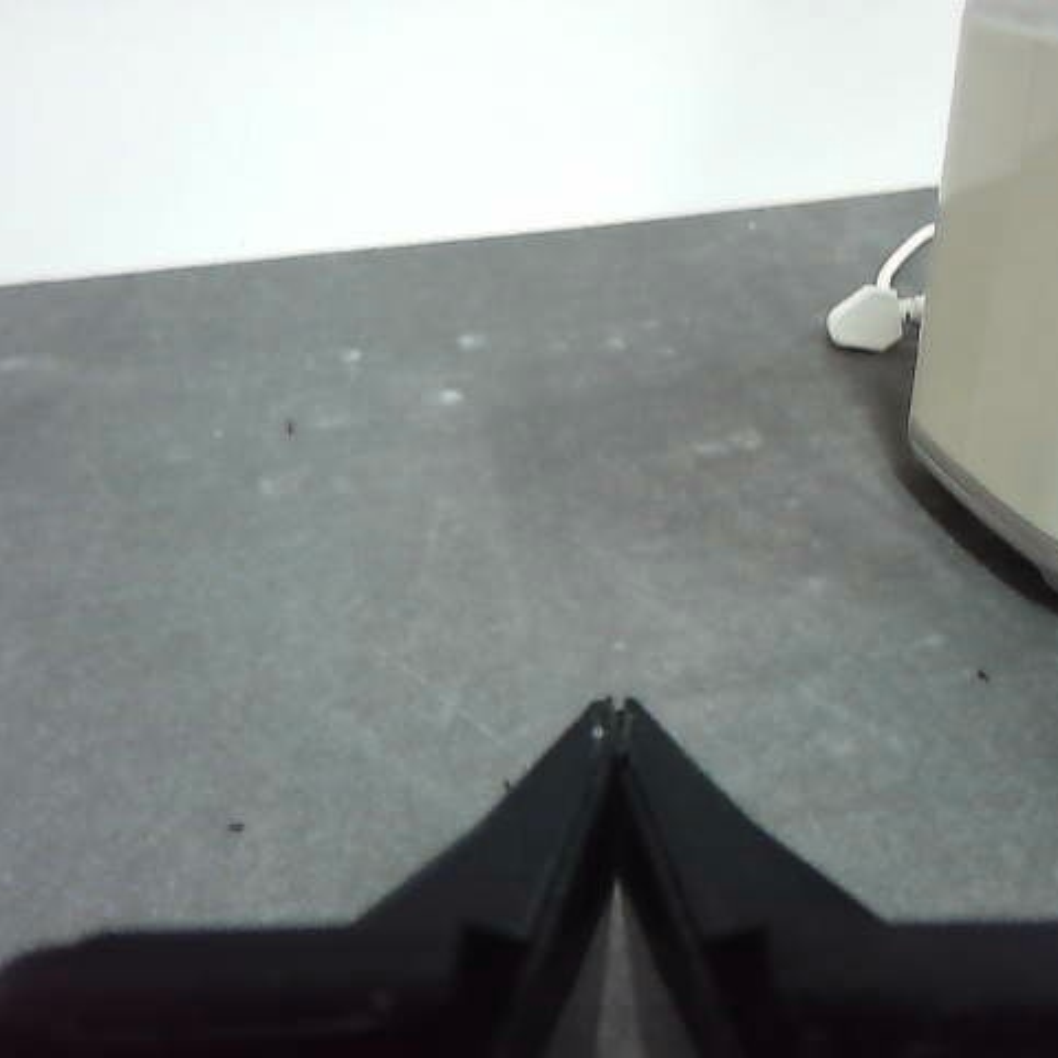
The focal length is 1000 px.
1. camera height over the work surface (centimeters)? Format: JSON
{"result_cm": 21.1}
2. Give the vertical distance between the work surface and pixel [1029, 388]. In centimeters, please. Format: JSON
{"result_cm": 7.2}
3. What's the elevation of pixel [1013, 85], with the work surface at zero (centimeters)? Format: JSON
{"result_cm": 15.4}
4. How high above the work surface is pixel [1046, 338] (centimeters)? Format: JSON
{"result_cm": 9.0}
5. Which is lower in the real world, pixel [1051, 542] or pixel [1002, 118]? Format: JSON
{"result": "pixel [1051, 542]"}
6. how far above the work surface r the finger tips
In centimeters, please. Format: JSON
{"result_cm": 11.6}
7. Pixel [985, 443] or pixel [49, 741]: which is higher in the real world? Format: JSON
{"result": "pixel [985, 443]"}
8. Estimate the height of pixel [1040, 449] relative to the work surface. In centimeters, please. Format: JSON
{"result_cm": 5.6}
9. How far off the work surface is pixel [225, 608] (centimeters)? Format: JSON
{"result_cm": 0.0}
